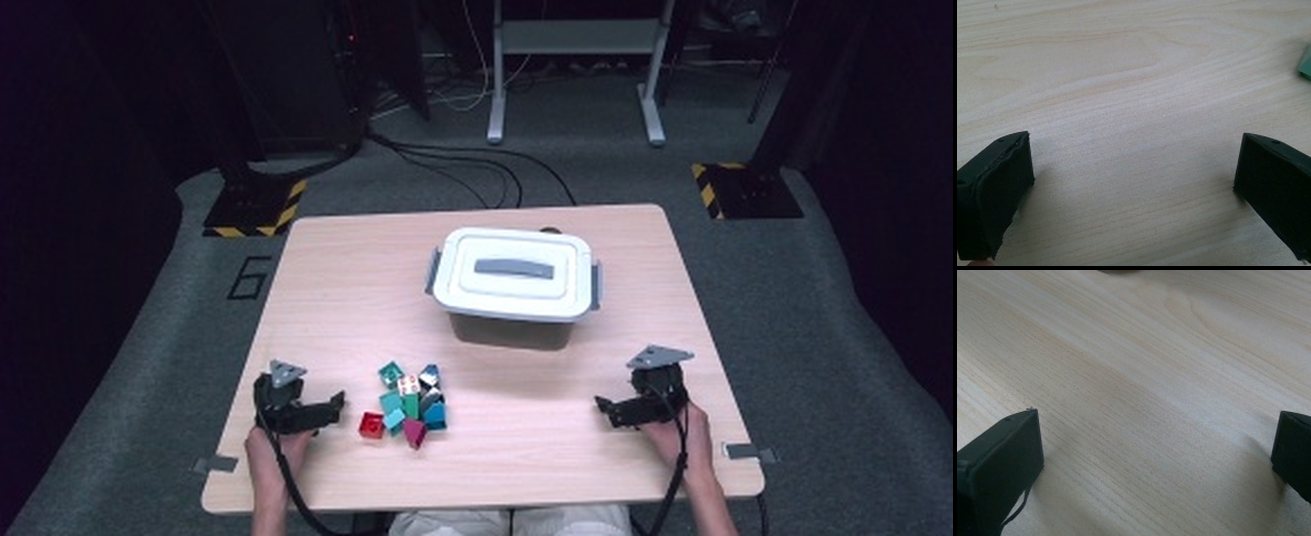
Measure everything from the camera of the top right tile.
Operator: Tell me the distance from the viewpoint to the spot at pixel x=1115, y=125.
Robot: 112mm
Operator: Looking from the camera, how much further away is the spot at pixel x=1007, y=44 than the spot at pixel x=1080, y=146?
Robot: 26mm
Operator: Could you tell me how far apart the spot at pixel x=1040, y=224 and the spot at pixel x=1063, y=192 really are?
Robot: 15mm
